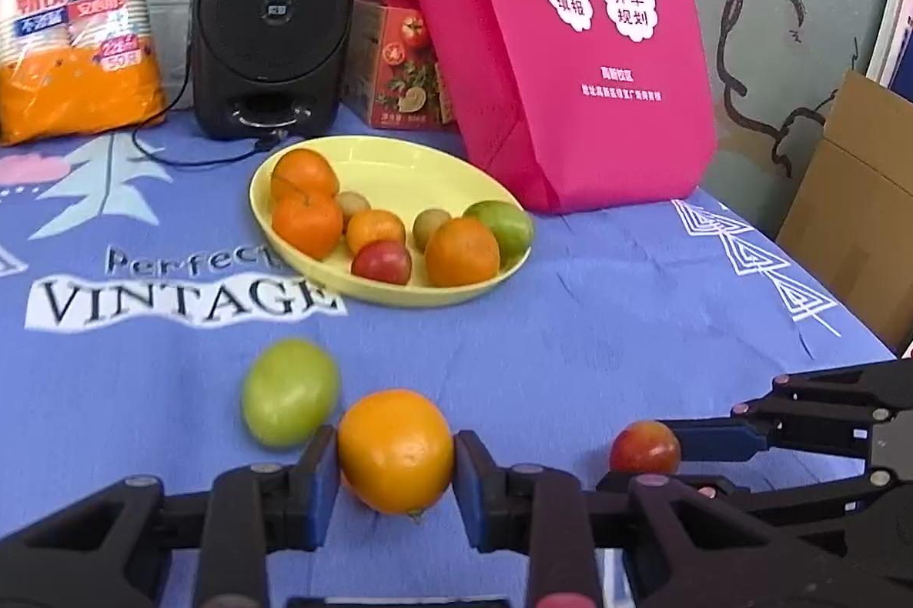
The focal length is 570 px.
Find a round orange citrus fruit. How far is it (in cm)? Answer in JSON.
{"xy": [393, 439], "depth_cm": 13.3}
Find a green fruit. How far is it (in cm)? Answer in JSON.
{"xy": [290, 391], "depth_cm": 22.4}
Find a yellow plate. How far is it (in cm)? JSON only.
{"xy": [406, 178], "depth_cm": 44.9}
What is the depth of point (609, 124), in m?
0.466
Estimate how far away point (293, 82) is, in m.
0.456
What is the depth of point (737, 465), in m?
0.258
